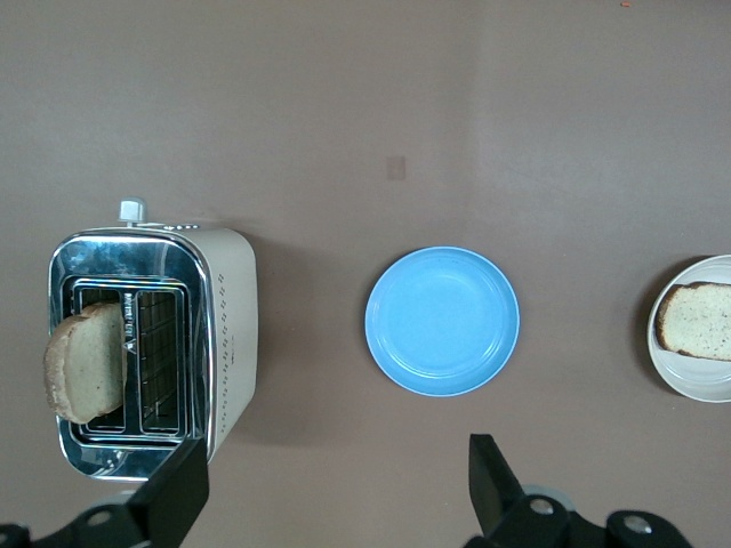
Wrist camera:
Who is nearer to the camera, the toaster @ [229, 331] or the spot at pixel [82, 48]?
Measured from the camera, the closer of the toaster @ [229, 331] and the spot at pixel [82, 48] is the toaster @ [229, 331].
